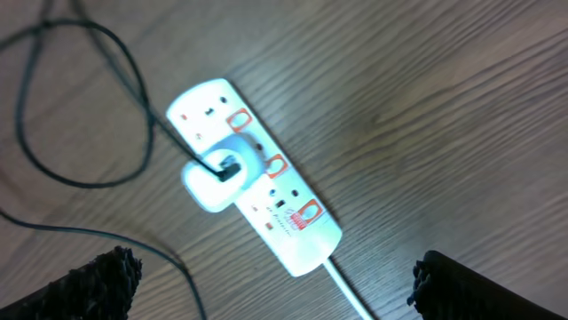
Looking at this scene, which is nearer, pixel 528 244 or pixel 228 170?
pixel 228 170

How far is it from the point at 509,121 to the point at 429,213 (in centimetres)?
11.4

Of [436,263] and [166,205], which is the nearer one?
[436,263]

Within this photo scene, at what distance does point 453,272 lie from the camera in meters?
0.078

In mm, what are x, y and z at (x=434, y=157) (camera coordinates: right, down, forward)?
(148, -1, 278)

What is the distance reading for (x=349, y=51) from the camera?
27.2 cm

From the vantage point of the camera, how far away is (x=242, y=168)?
23.5 centimetres

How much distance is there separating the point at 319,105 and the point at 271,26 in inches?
3.50

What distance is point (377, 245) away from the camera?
0.295 m

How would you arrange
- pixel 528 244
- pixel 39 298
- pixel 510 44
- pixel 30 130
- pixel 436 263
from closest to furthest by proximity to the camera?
pixel 39 298 < pixel 436 263 < pixel 510 44 < pixel 528 244 < pixel 30 130

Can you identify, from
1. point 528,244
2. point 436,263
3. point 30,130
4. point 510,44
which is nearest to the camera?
point 436,263

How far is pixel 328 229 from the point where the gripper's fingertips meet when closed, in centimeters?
18.6

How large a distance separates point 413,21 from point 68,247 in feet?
1.427

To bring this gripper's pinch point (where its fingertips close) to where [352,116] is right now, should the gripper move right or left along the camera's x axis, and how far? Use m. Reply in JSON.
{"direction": "right", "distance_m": 0.069}

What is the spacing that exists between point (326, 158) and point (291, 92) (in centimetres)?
7.3

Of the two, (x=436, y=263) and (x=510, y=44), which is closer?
(x=436, y=263)

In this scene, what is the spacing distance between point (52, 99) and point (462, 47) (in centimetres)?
41.5

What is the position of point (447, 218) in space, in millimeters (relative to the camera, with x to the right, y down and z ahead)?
(166, 59, 285)

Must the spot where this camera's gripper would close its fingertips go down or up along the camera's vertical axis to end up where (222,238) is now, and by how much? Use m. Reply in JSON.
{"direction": "down", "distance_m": 0.051}

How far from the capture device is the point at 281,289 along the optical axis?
31.1 centimetres

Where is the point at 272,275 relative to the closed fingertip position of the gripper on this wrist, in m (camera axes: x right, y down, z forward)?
(-0.010, 0.090, 0.215)

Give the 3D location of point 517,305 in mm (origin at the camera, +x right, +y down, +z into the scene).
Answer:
(50, 31, 60)

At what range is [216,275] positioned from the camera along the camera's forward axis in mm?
315

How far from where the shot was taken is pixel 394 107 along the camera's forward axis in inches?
10.84

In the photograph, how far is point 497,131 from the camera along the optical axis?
0.887 feet

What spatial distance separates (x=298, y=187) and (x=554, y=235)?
0.839ft

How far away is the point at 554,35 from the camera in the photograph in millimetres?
256
